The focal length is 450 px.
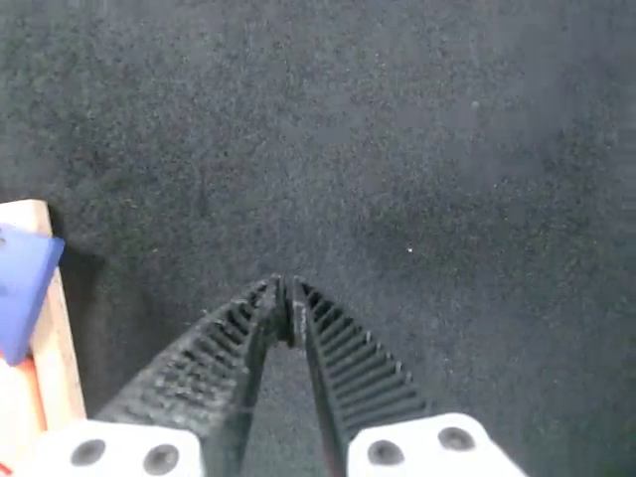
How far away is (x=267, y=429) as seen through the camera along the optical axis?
6.83 inches

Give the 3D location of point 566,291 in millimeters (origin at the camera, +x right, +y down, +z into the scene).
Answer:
(97, 23, 173)

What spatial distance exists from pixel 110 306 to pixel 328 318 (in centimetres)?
10.4

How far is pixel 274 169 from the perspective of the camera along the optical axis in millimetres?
174

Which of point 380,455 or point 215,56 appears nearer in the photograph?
point 380,455

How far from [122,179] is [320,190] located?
0.08 meters

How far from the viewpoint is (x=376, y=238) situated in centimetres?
17.3

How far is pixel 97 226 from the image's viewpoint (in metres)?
0.17

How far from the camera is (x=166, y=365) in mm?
93

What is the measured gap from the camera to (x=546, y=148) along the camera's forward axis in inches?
6.83

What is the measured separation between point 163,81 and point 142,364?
0.11 meters

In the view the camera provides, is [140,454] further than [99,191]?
No

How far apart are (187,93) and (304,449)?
0.473ft

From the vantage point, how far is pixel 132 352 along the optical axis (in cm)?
17.4

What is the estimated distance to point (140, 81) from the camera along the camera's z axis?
0.577 feet

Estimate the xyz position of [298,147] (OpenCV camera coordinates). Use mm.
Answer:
(-5, -33, 174)

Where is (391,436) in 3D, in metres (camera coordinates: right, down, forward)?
(0.013, 0.034, 0.075)

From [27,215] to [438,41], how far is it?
170 mm

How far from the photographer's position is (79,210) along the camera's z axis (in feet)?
0.58

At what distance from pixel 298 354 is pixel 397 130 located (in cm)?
9.4

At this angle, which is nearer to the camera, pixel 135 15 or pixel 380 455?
pixel 380 455
